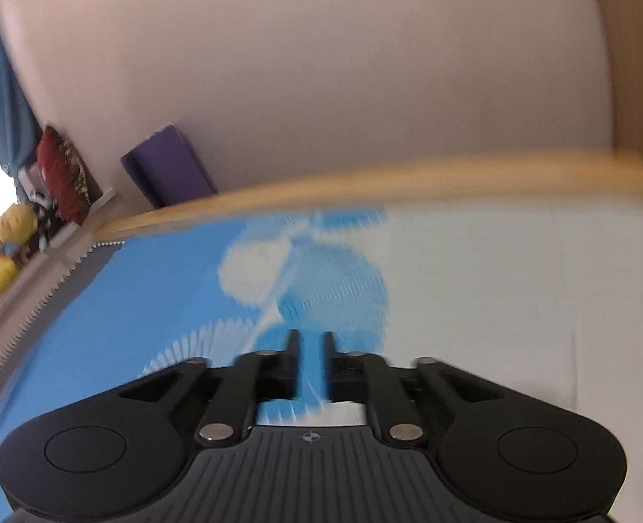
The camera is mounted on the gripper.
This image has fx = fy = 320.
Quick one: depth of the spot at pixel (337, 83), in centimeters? 72.6 cm
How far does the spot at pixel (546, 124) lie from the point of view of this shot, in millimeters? 564 mm
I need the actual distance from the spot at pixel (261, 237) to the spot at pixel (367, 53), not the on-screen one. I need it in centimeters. 50.7 cm
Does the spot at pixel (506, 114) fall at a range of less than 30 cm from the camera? no
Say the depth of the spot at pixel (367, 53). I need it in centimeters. 64.4 cm
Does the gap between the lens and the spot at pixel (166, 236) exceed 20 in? yes
